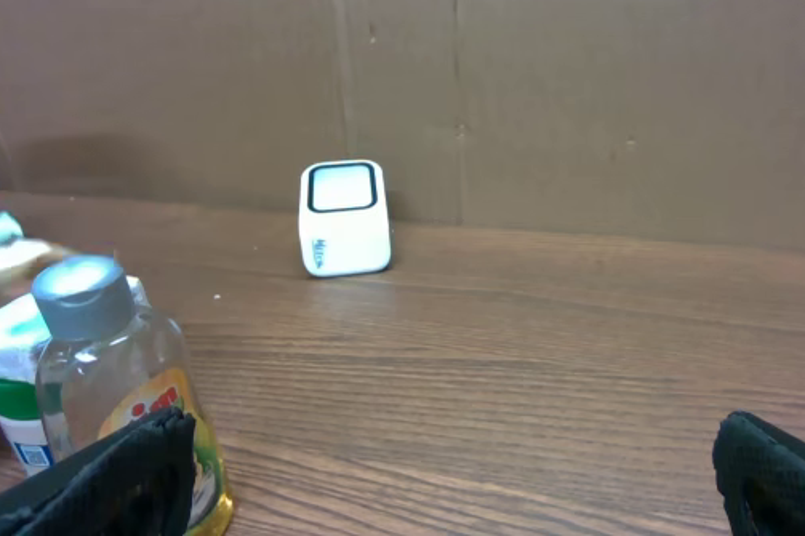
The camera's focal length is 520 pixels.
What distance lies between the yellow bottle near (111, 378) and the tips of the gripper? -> 192 millimeters
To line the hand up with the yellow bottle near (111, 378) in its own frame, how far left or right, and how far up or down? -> 149 millimeters to the left and 69 millimeters down
